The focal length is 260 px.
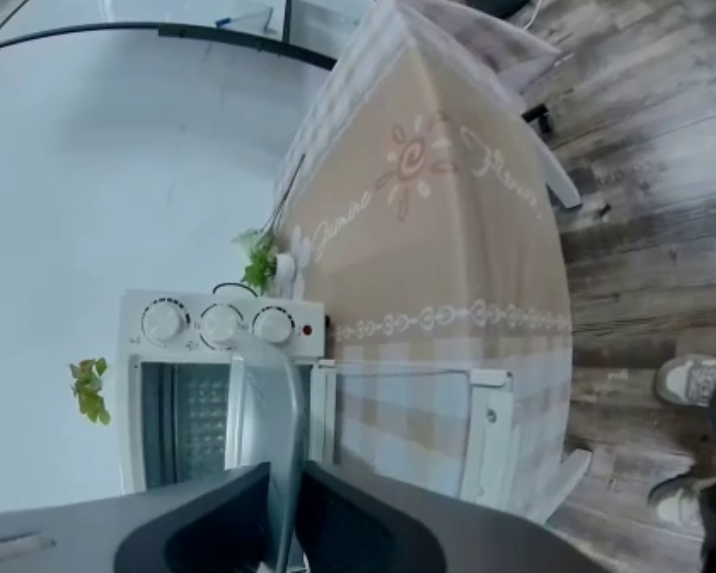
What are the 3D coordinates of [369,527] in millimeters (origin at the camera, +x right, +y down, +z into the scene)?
(7, 67, 55)

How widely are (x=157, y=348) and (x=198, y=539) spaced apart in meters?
0.24

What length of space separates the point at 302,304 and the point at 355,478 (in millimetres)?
254

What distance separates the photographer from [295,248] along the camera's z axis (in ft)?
1.74

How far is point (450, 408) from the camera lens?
183mm

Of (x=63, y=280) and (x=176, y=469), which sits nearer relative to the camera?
(x=176, y=469)

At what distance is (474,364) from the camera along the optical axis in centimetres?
18.1

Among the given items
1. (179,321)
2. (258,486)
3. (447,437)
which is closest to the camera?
(258,486)

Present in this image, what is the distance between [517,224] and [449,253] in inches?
4.22

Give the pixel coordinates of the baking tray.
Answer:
[280, 474]

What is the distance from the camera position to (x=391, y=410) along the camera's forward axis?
0.766 ft

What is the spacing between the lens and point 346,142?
14.97 inches

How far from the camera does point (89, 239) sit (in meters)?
0.45

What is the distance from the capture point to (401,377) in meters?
0.23

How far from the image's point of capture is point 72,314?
390 mm

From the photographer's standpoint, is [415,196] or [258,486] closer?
[258,486]

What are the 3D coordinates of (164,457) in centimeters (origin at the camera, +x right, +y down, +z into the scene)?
(-25.1, 22.5, 23.0)

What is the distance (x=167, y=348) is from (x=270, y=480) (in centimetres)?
21.8
